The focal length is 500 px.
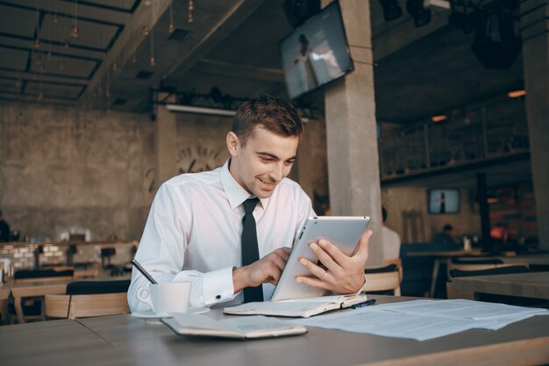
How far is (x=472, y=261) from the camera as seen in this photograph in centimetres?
397

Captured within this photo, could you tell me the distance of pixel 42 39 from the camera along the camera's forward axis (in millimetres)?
8578

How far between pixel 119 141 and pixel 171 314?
12.6 m

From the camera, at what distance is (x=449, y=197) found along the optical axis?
15703 millimetres

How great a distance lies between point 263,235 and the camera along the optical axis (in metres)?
1.92

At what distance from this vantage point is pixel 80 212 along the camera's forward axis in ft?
41.0

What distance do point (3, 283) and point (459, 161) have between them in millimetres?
11038

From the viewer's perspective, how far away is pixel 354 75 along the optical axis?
17.0ft

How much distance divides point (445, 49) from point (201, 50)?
15.0ft

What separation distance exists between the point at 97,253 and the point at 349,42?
300 inches

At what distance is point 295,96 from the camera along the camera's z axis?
5.95m

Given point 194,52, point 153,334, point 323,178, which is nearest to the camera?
point 153,334

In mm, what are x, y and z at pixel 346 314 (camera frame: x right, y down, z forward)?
(166, 302, 1155)

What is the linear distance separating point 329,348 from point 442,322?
282 millimetres

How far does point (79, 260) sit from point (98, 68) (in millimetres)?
3954

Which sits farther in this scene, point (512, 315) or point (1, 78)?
point (1, 78)

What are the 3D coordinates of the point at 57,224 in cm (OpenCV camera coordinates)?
(-526, 100, 1219)

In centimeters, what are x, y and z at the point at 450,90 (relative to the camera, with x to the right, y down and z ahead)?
(427, -223, 1220)

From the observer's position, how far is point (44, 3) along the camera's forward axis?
748cm

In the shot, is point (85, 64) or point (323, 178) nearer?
point (85, 64)

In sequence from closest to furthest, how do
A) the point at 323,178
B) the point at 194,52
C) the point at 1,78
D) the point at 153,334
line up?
1. the point at 153,334
2. the point at 194,52
3. the point at 1,78
4. the point at 323,178

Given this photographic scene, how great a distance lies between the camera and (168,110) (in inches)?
417

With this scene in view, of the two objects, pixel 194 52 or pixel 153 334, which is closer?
pixel 153 334
